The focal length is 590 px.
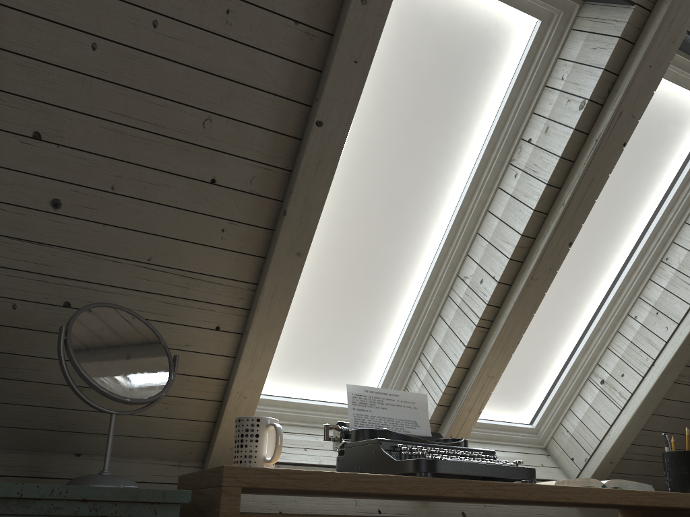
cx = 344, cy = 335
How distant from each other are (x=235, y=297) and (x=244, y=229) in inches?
6.0

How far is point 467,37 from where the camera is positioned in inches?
53.0

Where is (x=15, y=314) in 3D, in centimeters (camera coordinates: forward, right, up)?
(112, -63, 4)

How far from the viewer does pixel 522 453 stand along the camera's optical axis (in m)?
1.98

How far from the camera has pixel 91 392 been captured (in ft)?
4.13

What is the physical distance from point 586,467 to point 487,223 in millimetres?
908

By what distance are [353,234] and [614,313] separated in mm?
893

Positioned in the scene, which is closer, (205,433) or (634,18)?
(634,18)

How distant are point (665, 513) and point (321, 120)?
139 centimetres

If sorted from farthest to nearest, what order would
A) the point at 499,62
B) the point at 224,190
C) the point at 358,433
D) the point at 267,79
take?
the point at 499,62, the point at 358,433, the point at 224,190, the point at 267,79

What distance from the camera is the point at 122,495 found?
82cm

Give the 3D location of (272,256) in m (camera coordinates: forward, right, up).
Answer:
(1.17, -0.14, 0.16)

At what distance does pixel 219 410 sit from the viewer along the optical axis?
1376 millimetres

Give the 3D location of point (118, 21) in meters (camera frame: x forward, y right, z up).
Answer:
(0.93, -0.36, 0.49)

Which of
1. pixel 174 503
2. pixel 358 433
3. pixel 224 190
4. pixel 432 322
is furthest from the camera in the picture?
pixel 432 322

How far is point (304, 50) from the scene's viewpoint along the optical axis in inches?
40.5

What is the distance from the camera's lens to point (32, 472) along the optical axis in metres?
1.28

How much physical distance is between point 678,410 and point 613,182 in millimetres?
768

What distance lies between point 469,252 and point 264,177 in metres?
0.64

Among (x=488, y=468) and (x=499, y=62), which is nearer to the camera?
(x=488, y=468)

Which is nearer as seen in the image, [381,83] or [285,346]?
[381,83]

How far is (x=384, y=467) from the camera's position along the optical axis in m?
1.17

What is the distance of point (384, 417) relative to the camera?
146cm
